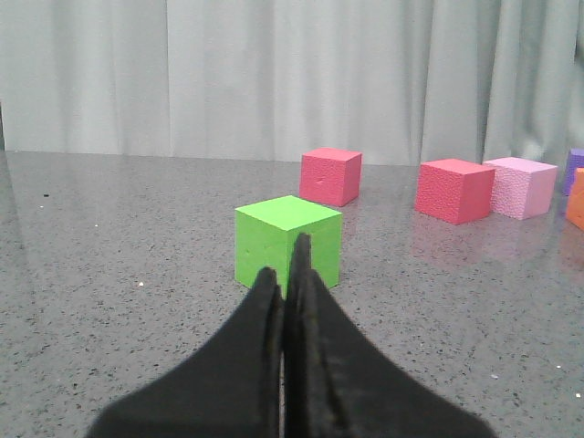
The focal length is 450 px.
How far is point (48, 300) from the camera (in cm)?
32.6
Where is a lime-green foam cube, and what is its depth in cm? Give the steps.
Location: (268, 225)
Edges: (236, 245), (340, 247)
Size in pixels = √((340 - 236)² + (247 - 245)²) = 104 px
True size ≈ 8.1 cm
Depth = focal length × true size / size in pixels = 450 × 8.1 / 104 = 35.0 cm
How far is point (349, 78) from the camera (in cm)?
74.9
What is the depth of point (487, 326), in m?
0.312
